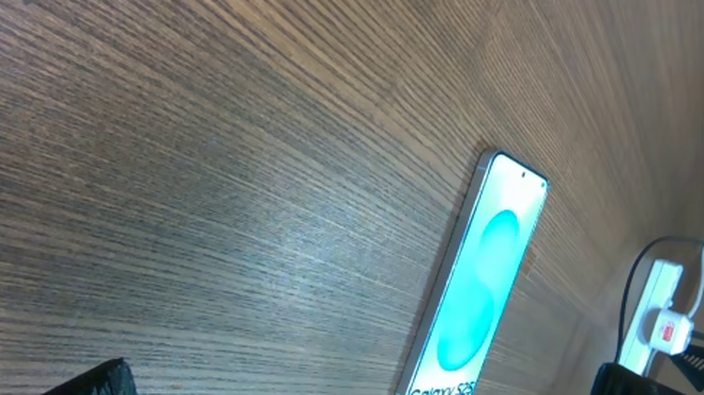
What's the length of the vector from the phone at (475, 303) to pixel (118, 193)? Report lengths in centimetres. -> About 19.1 cm, straight-line.
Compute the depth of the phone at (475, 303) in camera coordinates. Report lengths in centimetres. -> 25.2 cm from the camera.
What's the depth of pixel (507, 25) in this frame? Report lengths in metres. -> Close to 0.221 m.
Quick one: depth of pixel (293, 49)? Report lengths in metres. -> Estimated at 0.148 m.
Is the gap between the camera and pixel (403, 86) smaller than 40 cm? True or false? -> True.
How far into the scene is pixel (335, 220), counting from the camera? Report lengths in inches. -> Somewhere near 7.0 in.
